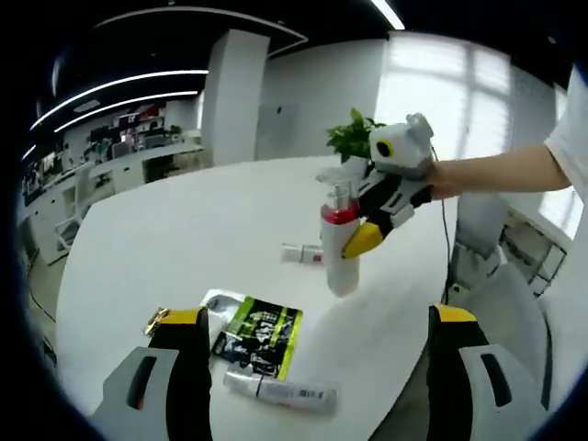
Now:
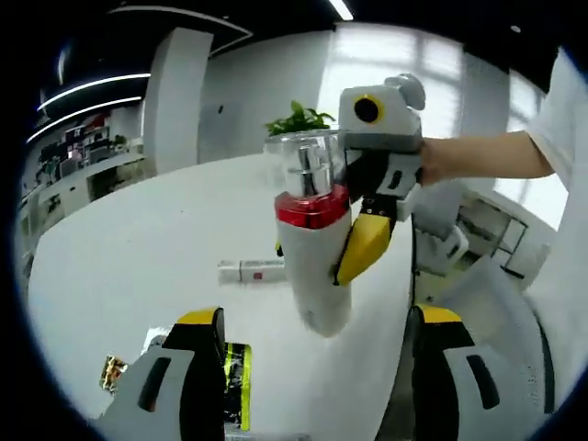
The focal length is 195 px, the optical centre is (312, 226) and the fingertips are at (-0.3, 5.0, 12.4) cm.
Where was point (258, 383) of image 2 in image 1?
[302, 342]
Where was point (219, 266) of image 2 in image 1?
[283, 246]
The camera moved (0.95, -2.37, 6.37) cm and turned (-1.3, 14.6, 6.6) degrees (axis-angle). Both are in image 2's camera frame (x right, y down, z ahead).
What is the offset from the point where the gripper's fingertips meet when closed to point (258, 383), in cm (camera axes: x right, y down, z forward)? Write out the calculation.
Match in image 1: (302, 342)
Lens distortion: too large to triangulate
Depth by eye ≈ 16.3 cm
Right of the camera ≈ -6.3 cm
Down from the camera ≈ 18.1 cm
From the fingertips = (right, down, depth) − fingertips = (-6.3, 18.1, 16.3) − (-0.3, 5.0, 12.4) = (-6.0, 13.1, 3.9) cm
Between the fingers? no
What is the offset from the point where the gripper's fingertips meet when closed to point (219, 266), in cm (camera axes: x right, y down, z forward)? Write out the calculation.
Match in image 1: (283, 246)
Lens distortion: too large to triangulate
Depth by eye ≈ 29.1 cm
Right of the camera ≈ -15.6 cm
Down from the camera ≈ 6.7 cm
From the fingertips = (right, down, depth) − fingertips = (-15.6, 6.7, 29.1) − (-0.3, 5.0, 12.4) = (-15.3, 1.7, 16.7) cm
Between the fingers? no
